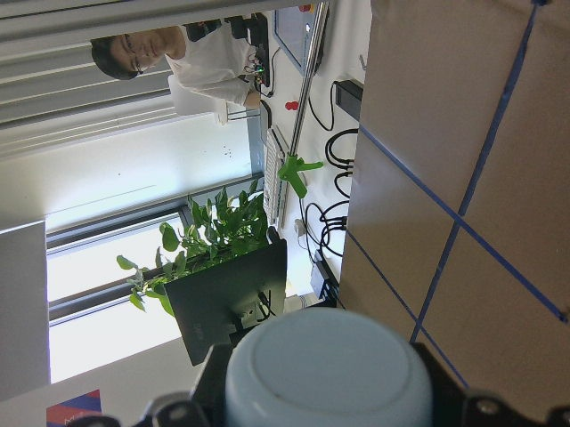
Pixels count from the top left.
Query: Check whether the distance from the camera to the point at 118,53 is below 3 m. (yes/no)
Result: Yes
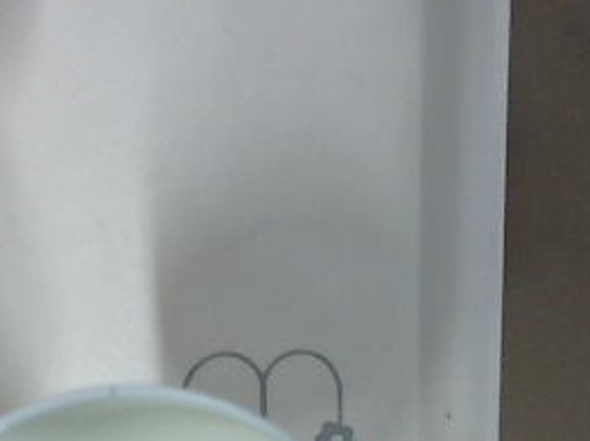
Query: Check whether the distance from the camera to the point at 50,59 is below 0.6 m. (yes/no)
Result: Yes
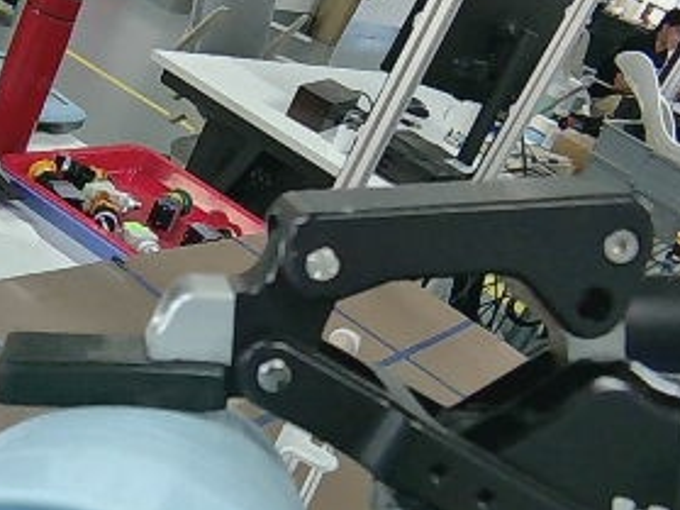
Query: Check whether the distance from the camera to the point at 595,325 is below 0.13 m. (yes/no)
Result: No
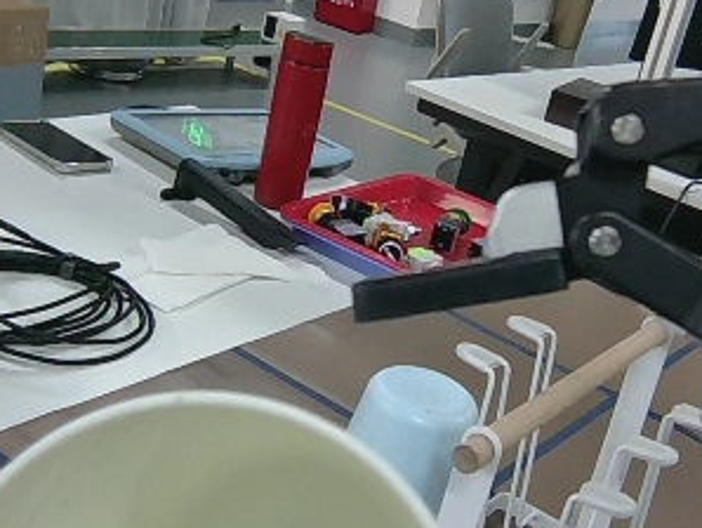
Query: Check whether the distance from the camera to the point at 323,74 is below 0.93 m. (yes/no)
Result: No
